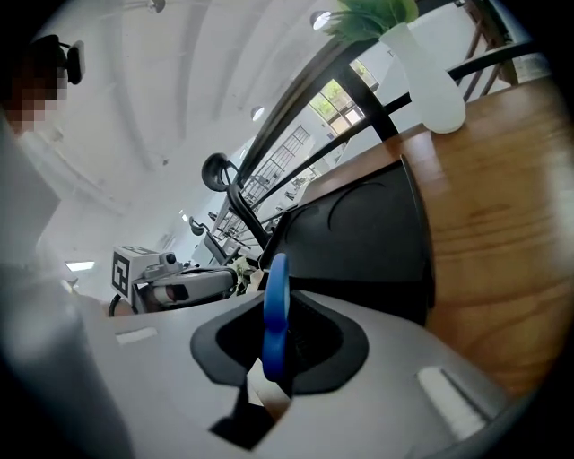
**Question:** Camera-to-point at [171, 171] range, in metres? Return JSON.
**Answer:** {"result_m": 3.3}

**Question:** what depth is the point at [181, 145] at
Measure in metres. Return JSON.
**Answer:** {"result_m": 3.4}

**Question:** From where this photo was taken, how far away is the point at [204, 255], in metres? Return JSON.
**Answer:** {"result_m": 1.6}

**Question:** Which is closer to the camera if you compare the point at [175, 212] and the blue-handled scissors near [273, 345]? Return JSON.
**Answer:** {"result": "blue-handled scissors near [273, 345]"}

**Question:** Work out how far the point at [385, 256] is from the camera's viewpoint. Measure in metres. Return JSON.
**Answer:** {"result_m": 0.1}

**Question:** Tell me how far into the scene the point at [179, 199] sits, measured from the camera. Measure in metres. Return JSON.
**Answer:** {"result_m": 3.7}

